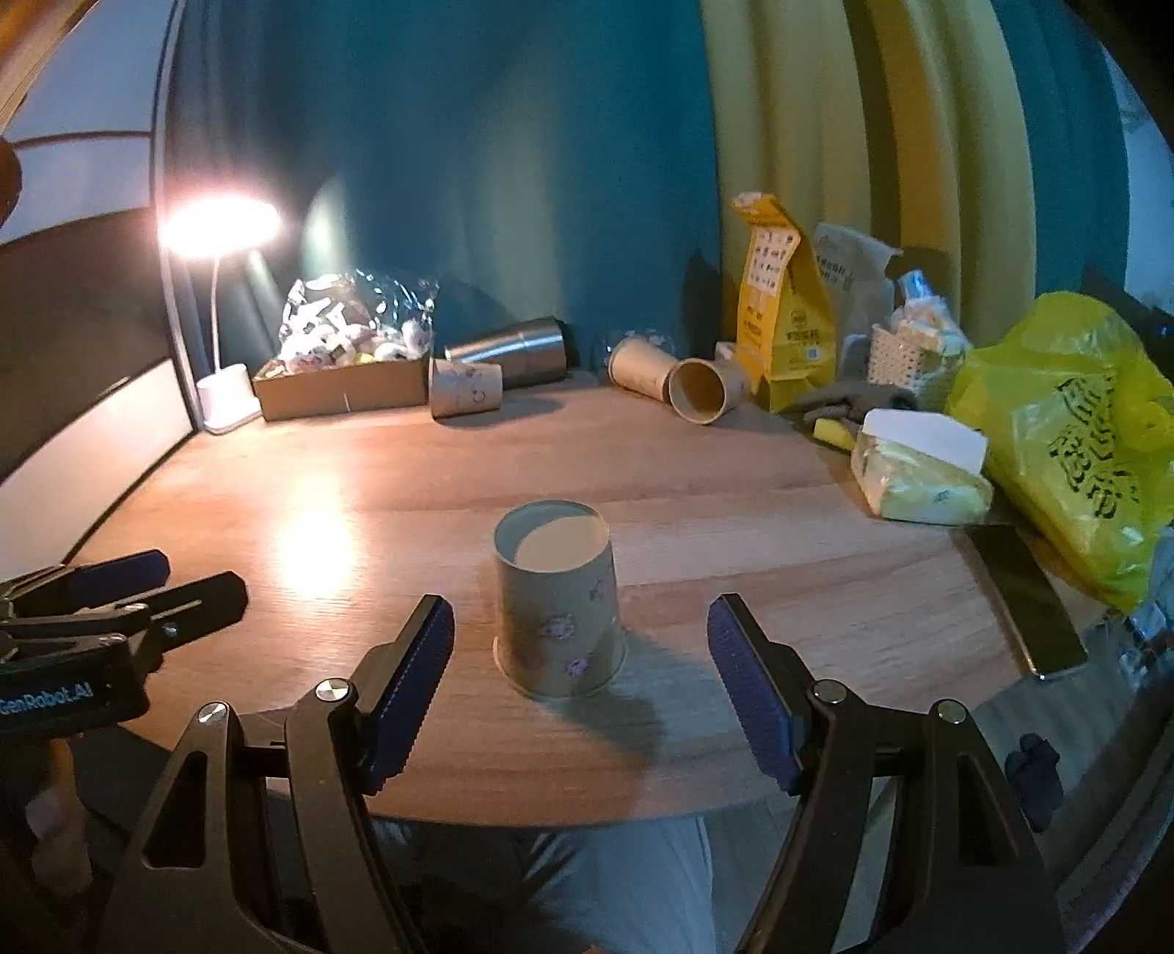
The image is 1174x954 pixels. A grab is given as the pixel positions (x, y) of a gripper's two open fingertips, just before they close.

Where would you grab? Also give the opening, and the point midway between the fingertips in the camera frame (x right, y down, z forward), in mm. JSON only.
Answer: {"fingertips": [[476, 596], [635, 585]], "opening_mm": 77, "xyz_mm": [-12, 53, 211]}

